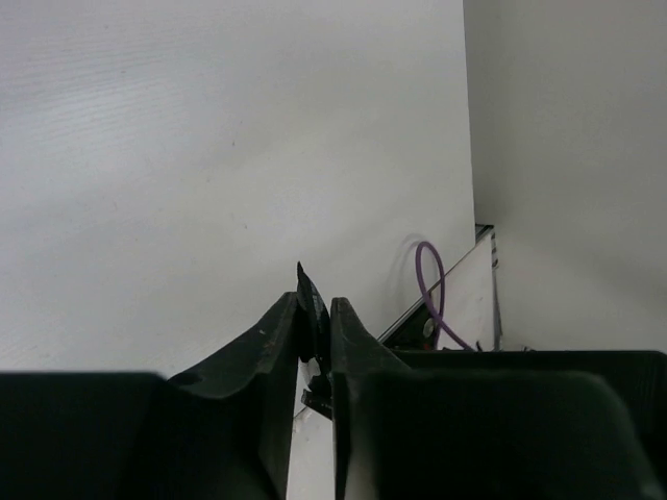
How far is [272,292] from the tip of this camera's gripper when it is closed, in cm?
23.3

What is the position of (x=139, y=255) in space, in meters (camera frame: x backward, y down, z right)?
(-0.282, -0.001, -0.132)

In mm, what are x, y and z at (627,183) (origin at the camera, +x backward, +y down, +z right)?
(-544, -98, 403)

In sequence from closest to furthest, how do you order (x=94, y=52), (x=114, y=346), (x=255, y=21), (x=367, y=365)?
(x=367, y=365) → (x=94, y=52) → (x=114, y=346) → (x=255, y=21)

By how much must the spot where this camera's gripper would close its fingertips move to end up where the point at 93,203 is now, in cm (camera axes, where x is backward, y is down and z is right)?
(-10.6, -5.0, -14.3)

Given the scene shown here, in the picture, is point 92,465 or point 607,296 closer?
point 92,465

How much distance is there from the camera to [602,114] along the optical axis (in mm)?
525

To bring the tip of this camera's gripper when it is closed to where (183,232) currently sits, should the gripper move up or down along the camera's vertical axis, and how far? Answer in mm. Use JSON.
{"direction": "up", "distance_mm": 35}

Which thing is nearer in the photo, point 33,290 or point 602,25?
point 33,290

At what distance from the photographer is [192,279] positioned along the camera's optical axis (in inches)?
12.41

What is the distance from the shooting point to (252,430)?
0.06m

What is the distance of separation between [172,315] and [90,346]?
59mm

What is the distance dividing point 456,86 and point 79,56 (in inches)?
17.85

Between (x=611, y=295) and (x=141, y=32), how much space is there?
707 mm

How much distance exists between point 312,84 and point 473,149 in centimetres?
39.8

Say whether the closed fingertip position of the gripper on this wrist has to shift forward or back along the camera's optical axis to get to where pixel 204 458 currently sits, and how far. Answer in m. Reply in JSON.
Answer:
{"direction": "back", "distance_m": 0.099}

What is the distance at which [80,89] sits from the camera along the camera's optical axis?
23.8 cm

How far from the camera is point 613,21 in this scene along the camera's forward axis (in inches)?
18.64

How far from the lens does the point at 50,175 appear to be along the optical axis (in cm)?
23.6

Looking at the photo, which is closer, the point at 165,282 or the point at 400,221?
the point at 165,282

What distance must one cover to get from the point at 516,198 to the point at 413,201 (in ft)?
0.82

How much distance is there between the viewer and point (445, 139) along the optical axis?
0.54m

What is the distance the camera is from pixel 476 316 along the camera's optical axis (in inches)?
29.07

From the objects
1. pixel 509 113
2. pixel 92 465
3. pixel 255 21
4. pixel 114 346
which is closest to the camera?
pixel 92 465

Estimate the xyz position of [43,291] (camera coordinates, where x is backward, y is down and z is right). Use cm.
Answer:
(-24.4, 2.1, -17.4)

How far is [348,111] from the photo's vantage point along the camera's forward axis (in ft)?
1.32

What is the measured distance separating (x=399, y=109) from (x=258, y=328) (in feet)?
1.35
